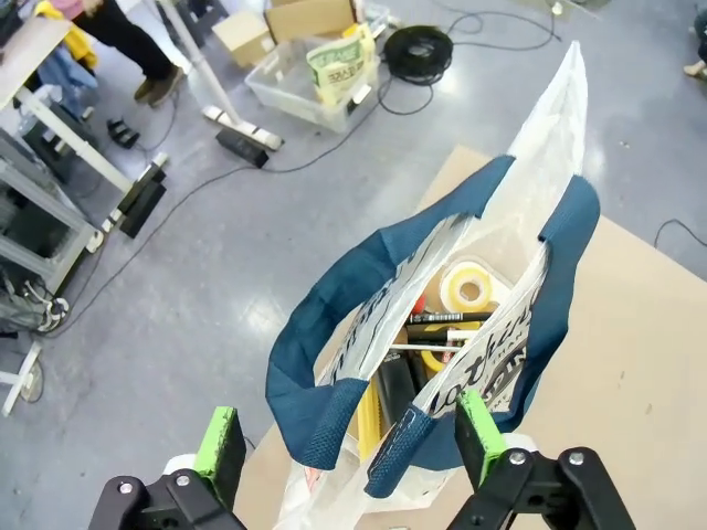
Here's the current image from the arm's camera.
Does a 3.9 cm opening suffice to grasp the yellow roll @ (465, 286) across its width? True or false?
False
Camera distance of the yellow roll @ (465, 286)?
40.6 cm
